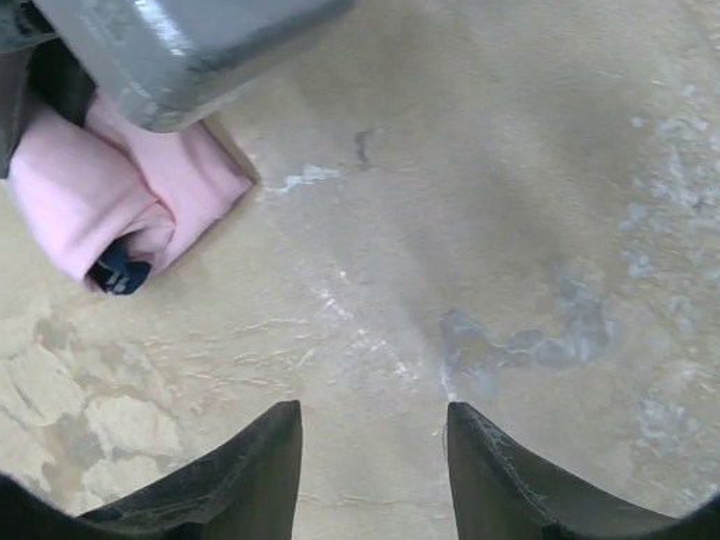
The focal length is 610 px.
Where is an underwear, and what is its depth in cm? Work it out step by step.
Position in the image: (118, 198)
Edge pixels: (60, 116), (182, 254)
Span in pixels = √((182 − 60)² + (254 − 116)²) = 184 px
Actual span ≈ 6.2 cm
Distance from the camera = focal length × actual span ÷ span in pixels = 610 × 6.2 ÷ 184 = 20.6 cm
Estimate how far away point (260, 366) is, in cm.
22.3
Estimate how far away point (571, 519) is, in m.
0.07
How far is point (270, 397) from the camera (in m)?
0.22
